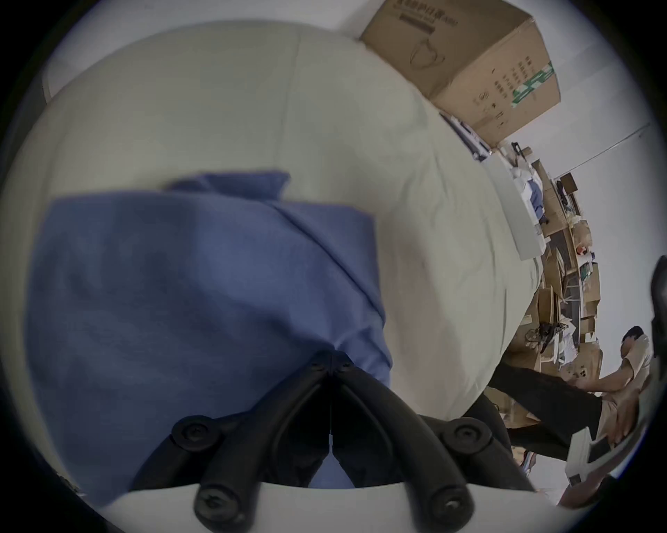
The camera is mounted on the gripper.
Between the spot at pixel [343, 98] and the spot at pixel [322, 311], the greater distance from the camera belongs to the spot at pixel [343, 98].
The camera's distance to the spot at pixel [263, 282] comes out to 105 millimetres.
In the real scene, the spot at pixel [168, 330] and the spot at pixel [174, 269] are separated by 34 millimetres, point to point.
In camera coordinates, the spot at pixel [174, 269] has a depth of 85 millimetres.
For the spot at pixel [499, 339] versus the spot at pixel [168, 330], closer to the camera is the spot at pixel [168, 330].
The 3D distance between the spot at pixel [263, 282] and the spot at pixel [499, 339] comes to 323 millimetres.
